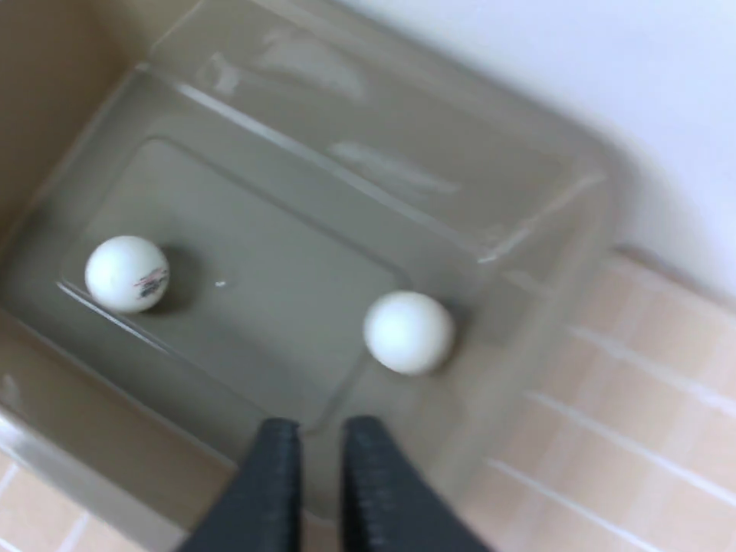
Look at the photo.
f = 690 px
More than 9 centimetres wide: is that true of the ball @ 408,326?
nope

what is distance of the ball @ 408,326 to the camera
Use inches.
12.8 inches

